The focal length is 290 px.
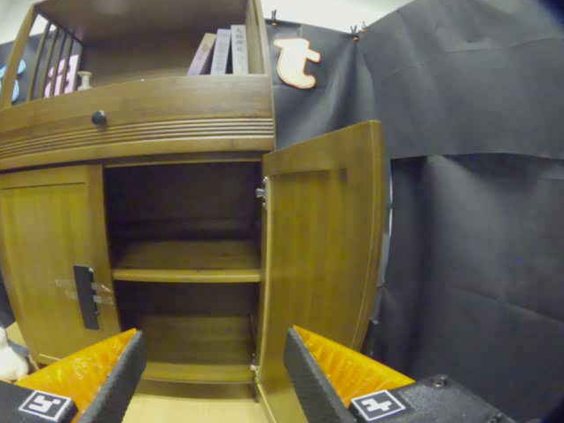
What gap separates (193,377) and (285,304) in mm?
367

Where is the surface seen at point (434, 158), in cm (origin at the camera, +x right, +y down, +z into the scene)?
(53.3, -20.3, 85.4)

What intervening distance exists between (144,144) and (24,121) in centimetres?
27.8

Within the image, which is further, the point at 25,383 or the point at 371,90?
the point at 371,90

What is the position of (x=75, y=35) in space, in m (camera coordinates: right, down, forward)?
(-0.637, -0.718, 0.592)

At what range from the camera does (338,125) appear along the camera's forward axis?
3.686 ft

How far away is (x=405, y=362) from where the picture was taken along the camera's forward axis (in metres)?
0.882

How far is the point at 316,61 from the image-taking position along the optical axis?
1084 millimetres

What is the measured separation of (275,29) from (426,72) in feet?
2.256

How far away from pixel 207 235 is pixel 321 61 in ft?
3.178

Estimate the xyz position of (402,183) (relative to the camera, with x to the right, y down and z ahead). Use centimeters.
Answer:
(49.0, -13.0, 106.8)

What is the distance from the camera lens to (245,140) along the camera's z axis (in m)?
0.441

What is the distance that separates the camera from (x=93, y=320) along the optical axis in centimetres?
39.5

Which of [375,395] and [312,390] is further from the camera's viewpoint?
[312,390]

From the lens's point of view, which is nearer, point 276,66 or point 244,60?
point 244,60

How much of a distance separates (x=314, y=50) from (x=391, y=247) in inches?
40.01

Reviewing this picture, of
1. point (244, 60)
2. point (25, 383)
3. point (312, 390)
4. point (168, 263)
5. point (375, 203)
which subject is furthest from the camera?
point (244, 60)

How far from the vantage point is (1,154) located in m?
0.337

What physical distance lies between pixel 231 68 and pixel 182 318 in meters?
0.865

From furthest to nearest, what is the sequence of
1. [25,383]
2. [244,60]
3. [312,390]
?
1. [244,60]
2. [312,390]
3. [25,383]

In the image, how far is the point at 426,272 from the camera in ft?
2.921

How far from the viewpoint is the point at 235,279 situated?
0.489 meters

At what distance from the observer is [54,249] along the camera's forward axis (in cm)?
39.5
